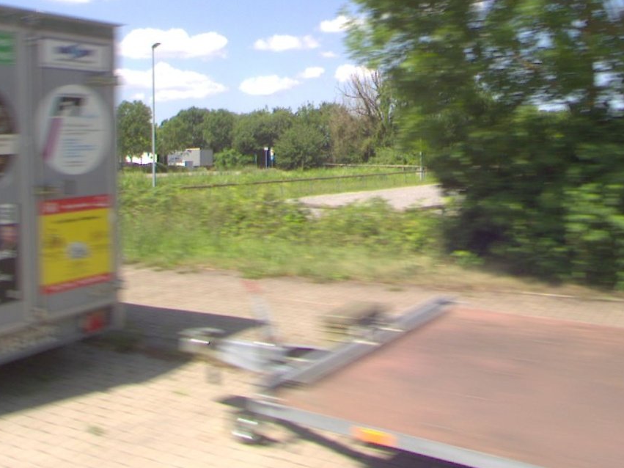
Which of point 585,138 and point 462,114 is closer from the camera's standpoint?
point 585,138

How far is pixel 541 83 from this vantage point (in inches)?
387

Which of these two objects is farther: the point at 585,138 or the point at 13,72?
the point at 585,138

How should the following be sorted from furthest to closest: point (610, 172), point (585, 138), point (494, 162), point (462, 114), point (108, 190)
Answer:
point (462, 114)
point (494, 162)
point (585, 138)
point (610, 172)
point (108, 190)

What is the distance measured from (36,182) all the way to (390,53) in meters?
6.64

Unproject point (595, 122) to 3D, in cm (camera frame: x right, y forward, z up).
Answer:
(311, 774, 117)

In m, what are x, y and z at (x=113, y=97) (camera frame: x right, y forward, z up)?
(-1.42, 5.13, 0.94)

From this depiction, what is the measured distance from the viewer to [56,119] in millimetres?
4779

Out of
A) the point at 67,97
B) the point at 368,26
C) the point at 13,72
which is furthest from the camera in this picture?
the point at 368,26

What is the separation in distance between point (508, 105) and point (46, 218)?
5934 mm

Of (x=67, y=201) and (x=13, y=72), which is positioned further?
(x=67, y=201)

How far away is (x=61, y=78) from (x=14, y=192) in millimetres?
796

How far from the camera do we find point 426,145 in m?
9.75

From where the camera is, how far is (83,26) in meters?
4.87

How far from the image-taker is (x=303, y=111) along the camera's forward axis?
6577cm

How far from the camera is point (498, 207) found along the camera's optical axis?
25.3 feet

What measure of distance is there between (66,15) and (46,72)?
0.39 metres

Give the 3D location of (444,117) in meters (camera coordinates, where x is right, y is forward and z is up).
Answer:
(1.88, 10.06, 1.59)

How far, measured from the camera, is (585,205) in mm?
6604

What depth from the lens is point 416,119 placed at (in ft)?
31.8

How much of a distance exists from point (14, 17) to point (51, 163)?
3.01 feet

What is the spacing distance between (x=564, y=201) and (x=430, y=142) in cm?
223

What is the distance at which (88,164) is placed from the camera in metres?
5.04
